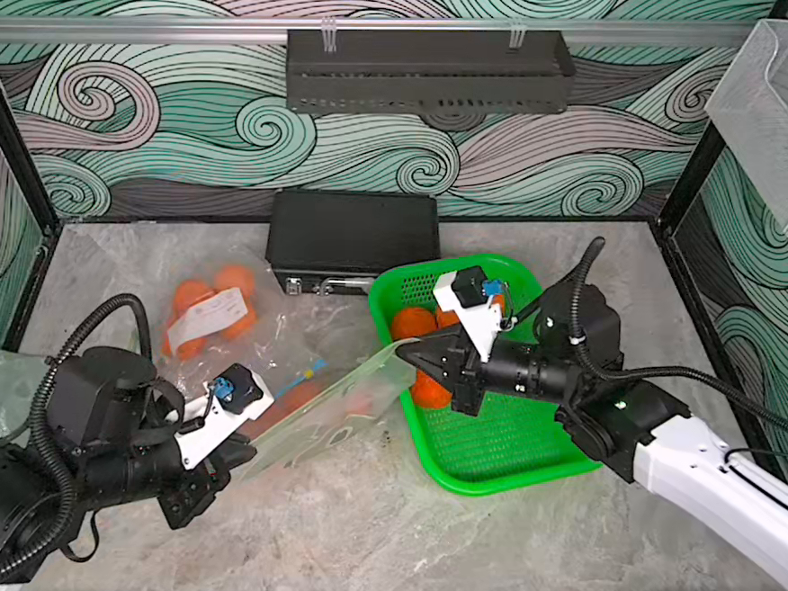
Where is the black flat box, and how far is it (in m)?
(304, 230), 1.146 m
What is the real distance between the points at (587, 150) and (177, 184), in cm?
75.3
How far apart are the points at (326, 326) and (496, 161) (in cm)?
43.8
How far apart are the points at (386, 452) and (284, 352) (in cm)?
20.6
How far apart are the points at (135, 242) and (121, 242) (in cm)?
2.4
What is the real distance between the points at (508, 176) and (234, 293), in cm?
57.4
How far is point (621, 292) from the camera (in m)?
1.135
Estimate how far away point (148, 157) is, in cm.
117.6
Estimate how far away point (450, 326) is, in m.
0.695
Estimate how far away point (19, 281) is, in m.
1.179
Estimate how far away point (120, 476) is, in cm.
50.8
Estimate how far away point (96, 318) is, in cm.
49.2
